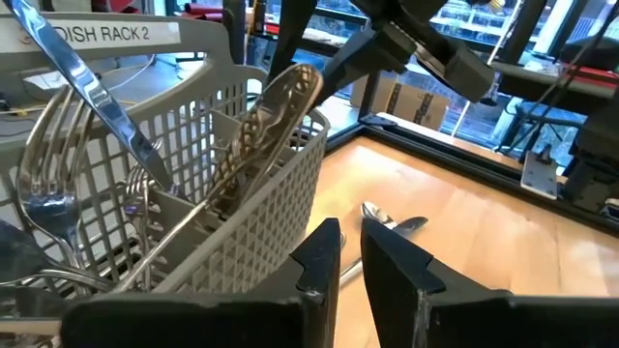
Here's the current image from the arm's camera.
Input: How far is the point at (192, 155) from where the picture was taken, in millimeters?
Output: 250 millimeters
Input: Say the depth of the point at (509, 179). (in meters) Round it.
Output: 0.51 meters
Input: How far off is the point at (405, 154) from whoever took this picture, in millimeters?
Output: 569 millimeters
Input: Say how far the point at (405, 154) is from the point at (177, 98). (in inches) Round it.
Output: 17 inches
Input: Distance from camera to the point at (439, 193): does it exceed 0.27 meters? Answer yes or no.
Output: yes
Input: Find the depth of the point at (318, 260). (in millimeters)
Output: 72 millimeters
